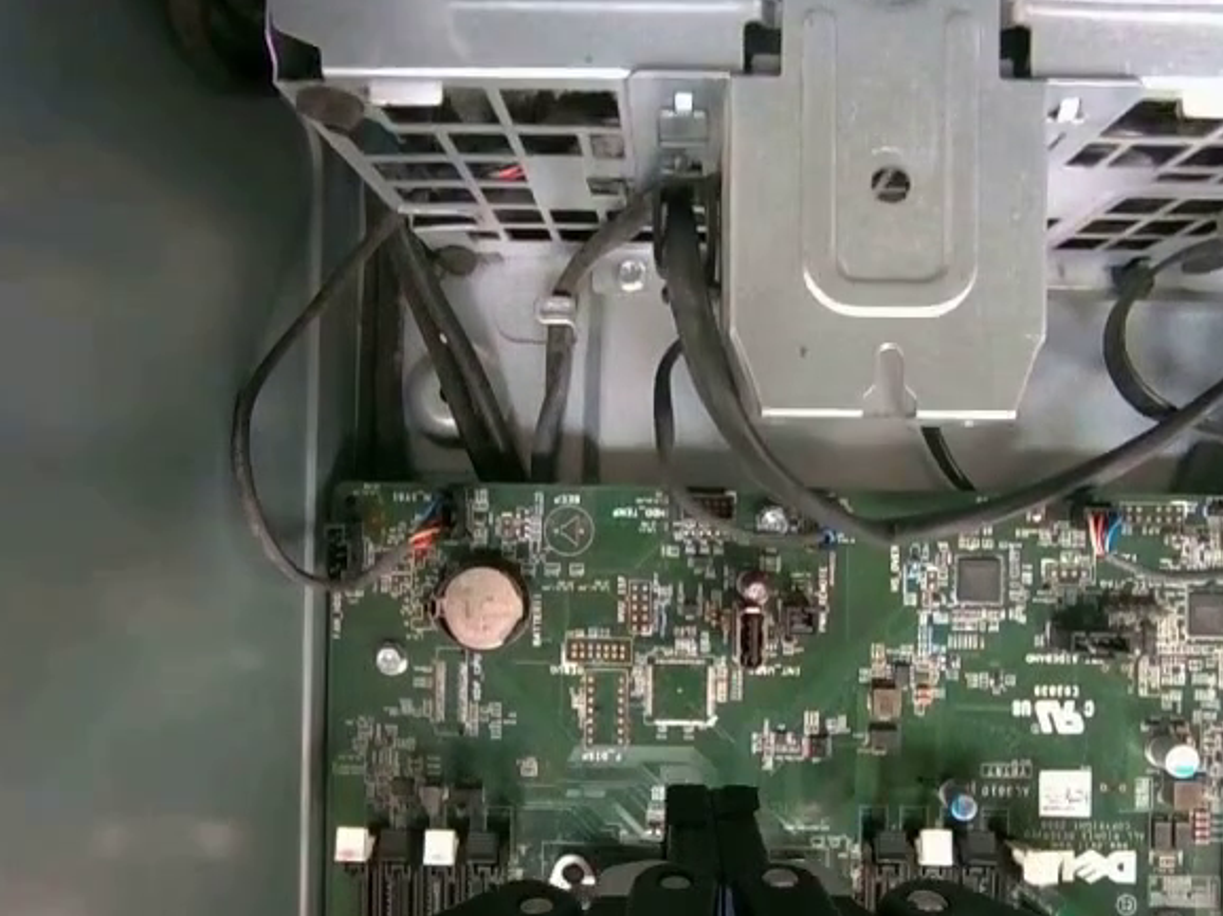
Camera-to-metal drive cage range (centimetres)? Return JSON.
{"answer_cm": 12.8}

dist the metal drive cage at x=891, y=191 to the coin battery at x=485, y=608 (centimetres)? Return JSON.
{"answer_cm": 13.1}

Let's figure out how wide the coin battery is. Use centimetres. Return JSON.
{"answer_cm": 2.3}

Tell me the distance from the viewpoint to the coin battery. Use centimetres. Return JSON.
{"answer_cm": 20.4}

